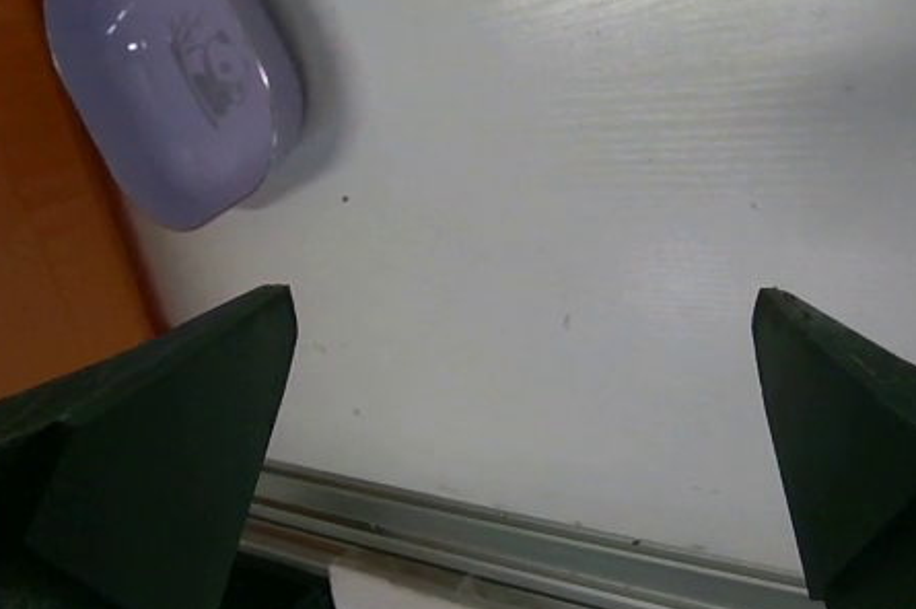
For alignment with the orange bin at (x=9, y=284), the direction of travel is left.
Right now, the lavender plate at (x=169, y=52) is 13.4 inches from the gripper tips.
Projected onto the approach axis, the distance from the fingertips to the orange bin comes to 6.0 inches.
